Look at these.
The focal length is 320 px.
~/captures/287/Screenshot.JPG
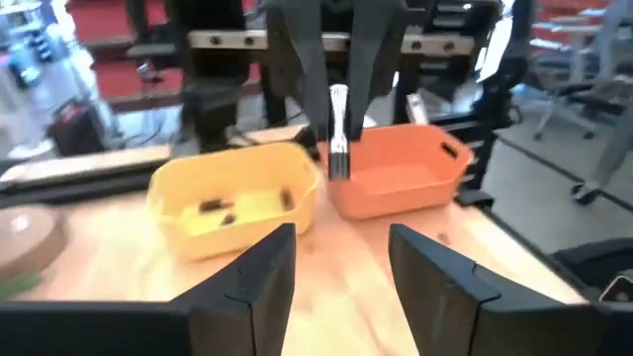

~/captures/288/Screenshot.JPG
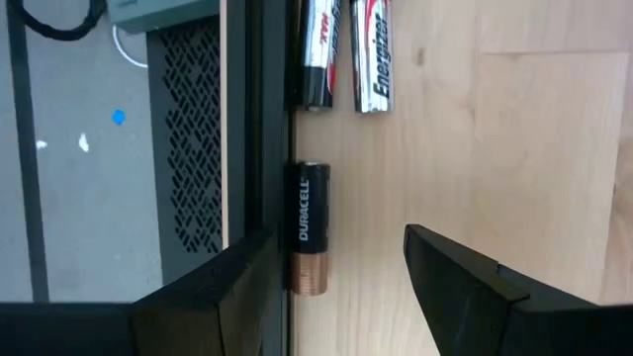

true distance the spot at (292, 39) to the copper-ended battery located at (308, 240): 68 millimeters
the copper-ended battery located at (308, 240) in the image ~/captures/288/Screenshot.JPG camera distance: 111 millimeters
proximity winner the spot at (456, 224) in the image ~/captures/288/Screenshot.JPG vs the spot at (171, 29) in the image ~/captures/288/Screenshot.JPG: the spot at (456, 224) in the image ~/captures/288/Screenshot.JPG
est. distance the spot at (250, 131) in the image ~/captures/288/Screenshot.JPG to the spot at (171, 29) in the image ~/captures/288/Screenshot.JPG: 378 millimeters
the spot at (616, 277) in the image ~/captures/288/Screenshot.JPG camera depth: 111 millimeters
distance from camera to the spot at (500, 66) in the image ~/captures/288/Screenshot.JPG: 108 millimeters
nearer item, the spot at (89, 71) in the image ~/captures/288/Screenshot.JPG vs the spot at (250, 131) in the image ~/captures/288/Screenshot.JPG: the spot at (250, 131) in the image ~/captures/288/Screenshot.JPG
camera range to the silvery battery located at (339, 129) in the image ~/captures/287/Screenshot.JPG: 148 millimeters
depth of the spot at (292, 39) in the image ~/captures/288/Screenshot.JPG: 107 millimeters
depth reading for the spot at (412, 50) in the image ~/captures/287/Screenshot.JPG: 203 millimeters
